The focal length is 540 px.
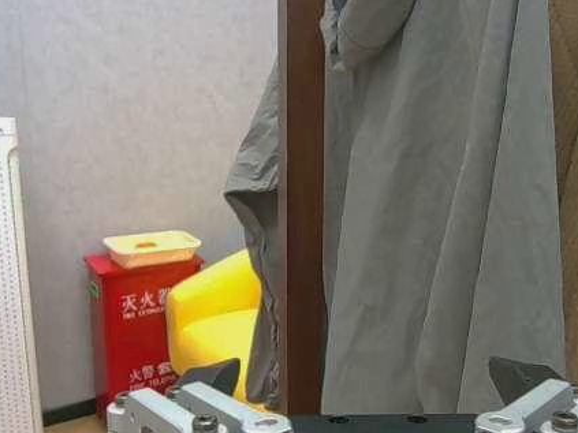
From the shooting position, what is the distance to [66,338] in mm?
1947

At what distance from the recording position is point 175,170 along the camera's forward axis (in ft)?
6.92

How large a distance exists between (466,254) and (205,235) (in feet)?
6.42

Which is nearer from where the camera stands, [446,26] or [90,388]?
[446,26]

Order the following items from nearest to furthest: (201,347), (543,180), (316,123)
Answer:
1. (543,180)
2. (316,123)
3. (201,347)

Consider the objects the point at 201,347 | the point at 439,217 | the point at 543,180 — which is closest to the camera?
the point at 543,180

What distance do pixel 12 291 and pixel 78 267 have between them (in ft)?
1.93

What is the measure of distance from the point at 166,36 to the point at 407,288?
188.4 cm

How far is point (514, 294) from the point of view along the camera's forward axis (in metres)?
0.28

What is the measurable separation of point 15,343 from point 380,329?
1.28 meters

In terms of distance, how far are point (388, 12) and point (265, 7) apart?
2.00 meters

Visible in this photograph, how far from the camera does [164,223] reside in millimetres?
2100

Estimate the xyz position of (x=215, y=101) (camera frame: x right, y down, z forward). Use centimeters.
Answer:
(-28.3, -44.7, 216.8)

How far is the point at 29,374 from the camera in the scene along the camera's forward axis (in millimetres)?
1404

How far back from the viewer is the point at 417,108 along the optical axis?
1.097ft

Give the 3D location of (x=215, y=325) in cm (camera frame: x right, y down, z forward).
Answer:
(-22.5, 34.1, 168.1)

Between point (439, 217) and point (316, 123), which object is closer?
point (439, 217)

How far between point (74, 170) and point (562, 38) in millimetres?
1826

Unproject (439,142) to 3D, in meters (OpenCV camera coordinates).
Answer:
(0.094, -0.046, 0.329)

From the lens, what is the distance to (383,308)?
1.201ft

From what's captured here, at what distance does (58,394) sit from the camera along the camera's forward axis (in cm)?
194.0

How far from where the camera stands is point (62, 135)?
1.88 metres

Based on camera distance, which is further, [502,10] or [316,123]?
[316,123]
